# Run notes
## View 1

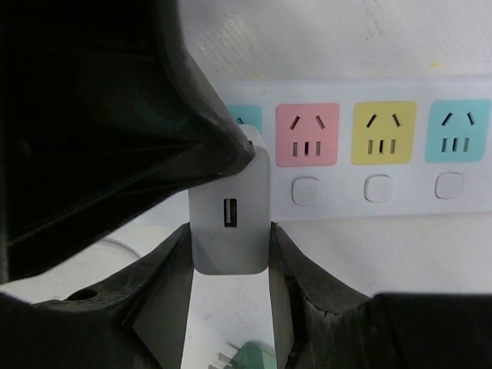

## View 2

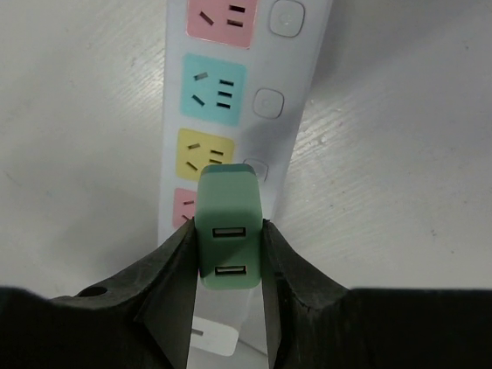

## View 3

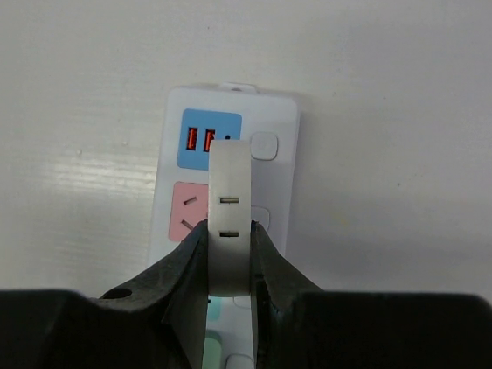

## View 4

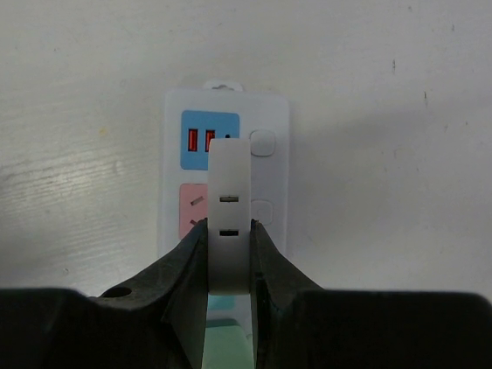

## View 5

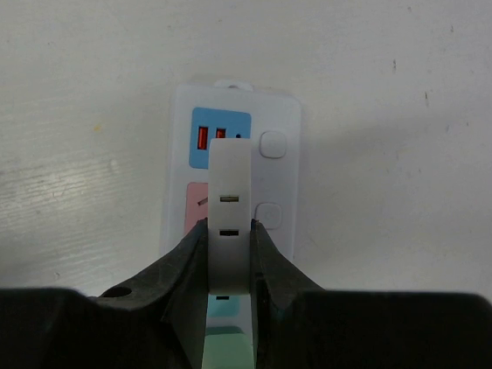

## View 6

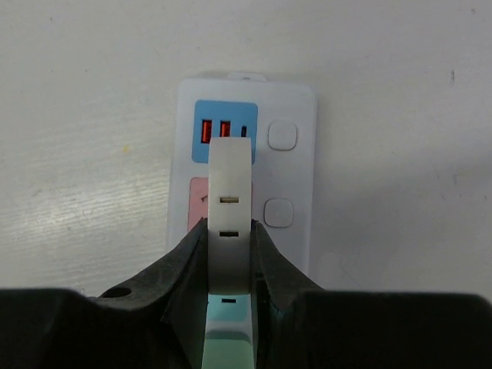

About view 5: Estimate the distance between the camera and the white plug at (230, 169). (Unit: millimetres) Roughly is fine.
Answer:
The white plug at (230, 169) sits about 130 mm away.
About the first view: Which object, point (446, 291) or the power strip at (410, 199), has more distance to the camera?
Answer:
Point (446, 291), it's more distant.
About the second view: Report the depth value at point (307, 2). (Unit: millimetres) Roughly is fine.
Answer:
It's roughly 154 mm from the lens.
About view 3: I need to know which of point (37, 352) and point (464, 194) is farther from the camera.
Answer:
Point (464, 194), I'd say.
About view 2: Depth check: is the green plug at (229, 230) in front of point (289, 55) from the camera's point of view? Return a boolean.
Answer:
true
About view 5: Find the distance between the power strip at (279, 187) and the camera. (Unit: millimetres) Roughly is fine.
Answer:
The camera is 200 mm from the power strip at (279, 187).
